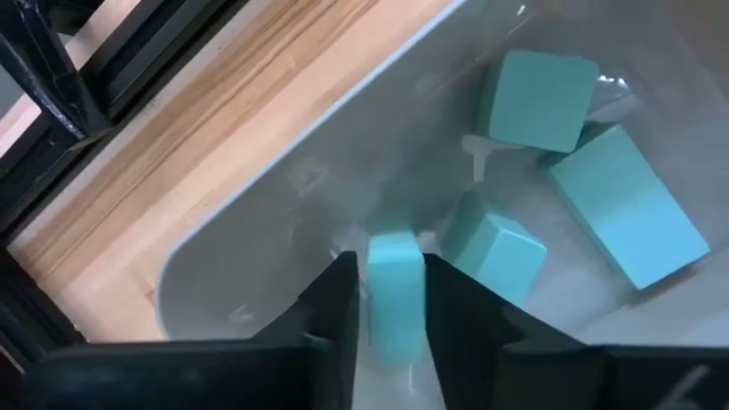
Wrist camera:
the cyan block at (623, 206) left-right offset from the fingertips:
Right: 9 centimetres
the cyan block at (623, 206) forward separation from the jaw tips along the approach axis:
3 centimetres
